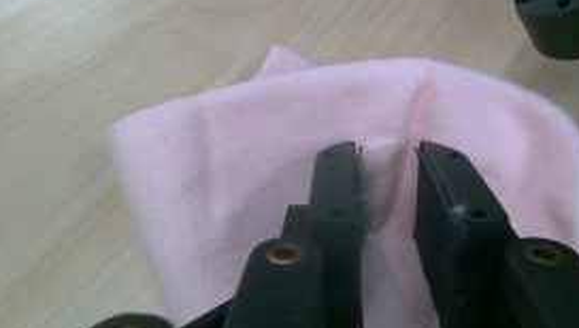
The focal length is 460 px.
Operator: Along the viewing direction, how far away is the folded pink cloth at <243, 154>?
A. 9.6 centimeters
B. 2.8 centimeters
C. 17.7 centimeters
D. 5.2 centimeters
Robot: A.
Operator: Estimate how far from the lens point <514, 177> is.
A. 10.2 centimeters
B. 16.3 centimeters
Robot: A.
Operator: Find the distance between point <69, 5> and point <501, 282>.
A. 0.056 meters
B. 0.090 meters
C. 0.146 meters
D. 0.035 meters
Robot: C.
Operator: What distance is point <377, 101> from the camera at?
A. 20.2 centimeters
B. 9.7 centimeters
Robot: B.
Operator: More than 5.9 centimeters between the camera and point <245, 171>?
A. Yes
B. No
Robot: A.
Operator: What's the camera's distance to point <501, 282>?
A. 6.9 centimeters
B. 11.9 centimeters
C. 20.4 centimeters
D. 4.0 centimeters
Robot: A.
